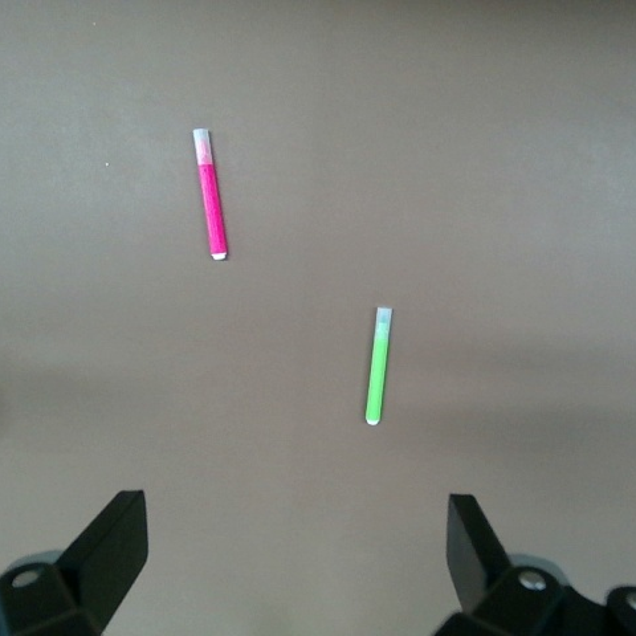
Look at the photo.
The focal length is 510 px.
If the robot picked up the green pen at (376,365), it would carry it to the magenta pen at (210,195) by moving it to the left in the frame.
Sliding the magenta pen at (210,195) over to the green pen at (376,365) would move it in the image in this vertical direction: down.
